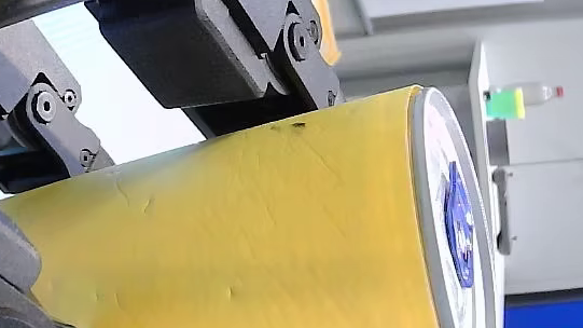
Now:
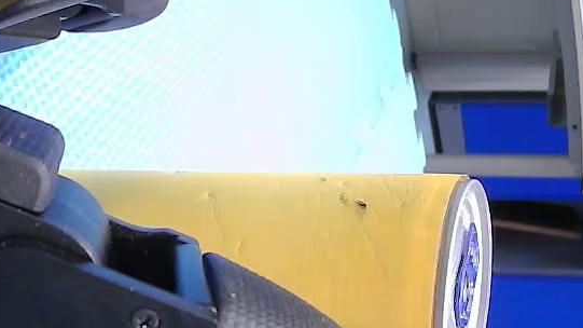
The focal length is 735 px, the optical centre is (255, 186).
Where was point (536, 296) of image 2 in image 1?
out of view
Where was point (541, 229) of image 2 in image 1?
out of view
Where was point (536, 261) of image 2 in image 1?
out of view
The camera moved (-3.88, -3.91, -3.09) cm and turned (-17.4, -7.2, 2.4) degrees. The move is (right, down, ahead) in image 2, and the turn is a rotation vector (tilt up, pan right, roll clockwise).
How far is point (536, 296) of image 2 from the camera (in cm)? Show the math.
Same point in image 1: out of view, so can't triangulate
Estimated depth: about 271.0 cm
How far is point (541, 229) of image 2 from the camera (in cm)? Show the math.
Same point in image 1: out of view, so can't triangulate
Estimated depth: about 272.3 cm
